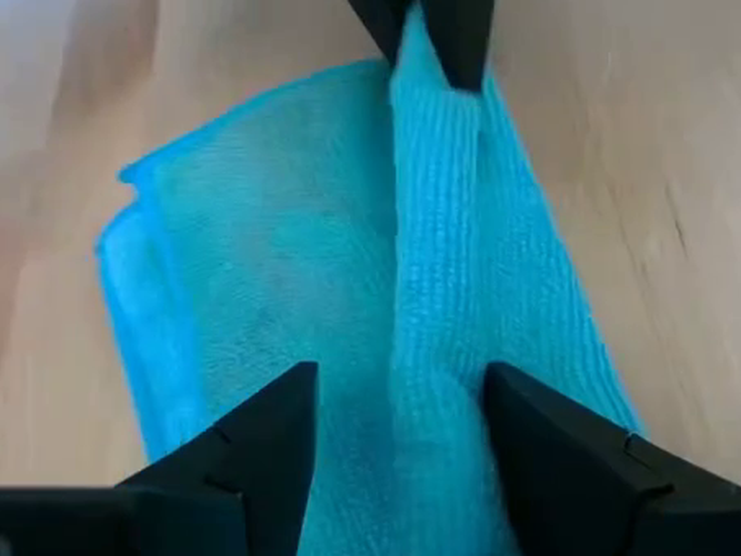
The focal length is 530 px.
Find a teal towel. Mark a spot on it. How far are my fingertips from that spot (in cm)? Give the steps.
Where the fingertips would meet: pixel (403, 391), depth ≈ 11.0 cm
Teal towel: pixel (334, 237), depth ≈ 13.9 cm
Forward = object depth - fingertip depth = 13.9 - 11.0 = 2.9 cm
Right of the fingertips ≈ -1.5 cm
Down from the fingertips ≈ -3.5 cm
Distance = √(forward² + right² + down²) = √(2.9² + (-1.5)² + (-3.5)²) = 4.8 cm
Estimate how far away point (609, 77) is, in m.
0.132
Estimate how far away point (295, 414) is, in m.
0.081
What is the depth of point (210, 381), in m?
0.134
